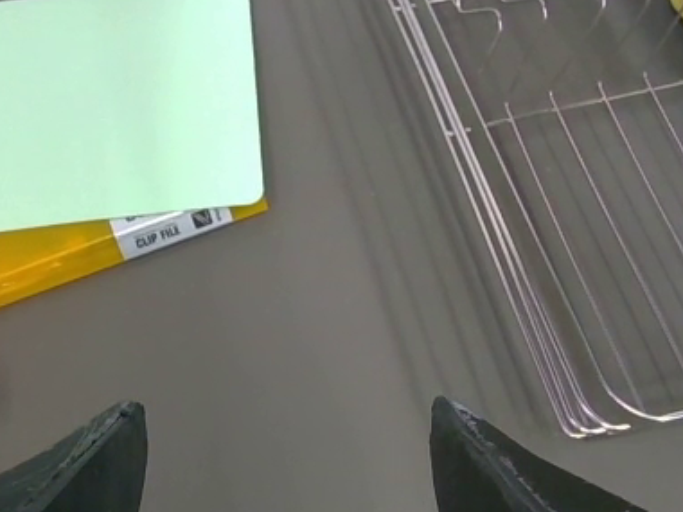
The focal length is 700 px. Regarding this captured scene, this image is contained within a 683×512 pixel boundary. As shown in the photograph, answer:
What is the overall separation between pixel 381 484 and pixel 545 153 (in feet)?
0.766

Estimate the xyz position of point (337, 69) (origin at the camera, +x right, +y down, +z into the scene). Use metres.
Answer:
(-0.004, -0.127, 0.498)

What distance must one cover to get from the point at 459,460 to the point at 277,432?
0.869ft

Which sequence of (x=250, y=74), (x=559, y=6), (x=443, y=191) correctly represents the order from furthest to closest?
1. (x=559, y=6)
2. (x=250, y=74)
3. (x=443, y=191)

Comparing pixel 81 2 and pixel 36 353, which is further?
pixel 81 2

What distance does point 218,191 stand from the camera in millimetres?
429

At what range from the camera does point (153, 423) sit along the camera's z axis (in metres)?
0.376

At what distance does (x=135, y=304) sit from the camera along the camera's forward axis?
16.19 inches

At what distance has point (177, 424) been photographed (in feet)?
1.233

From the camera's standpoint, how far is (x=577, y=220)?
438 mm

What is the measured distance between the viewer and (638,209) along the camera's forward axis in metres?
0.441

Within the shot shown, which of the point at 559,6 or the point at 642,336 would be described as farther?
the point at 559,6

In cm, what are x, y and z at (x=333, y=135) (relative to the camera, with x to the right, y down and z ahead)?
(-0.6, -7.8, 47.0)

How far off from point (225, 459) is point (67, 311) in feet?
0.440

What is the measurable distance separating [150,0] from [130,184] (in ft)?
0.555

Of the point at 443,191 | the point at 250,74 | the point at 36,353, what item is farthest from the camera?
the point at 250,74

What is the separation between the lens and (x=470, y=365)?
395mm

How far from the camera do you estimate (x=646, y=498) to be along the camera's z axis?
361 mm

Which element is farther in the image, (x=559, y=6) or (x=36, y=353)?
(x=559, y=6)

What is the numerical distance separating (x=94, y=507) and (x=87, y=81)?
0.429 m

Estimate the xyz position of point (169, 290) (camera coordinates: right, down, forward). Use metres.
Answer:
(-0.104, 0.021, 0.416)

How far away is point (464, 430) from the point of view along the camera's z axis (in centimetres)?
12.2

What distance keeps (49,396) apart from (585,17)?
433mm
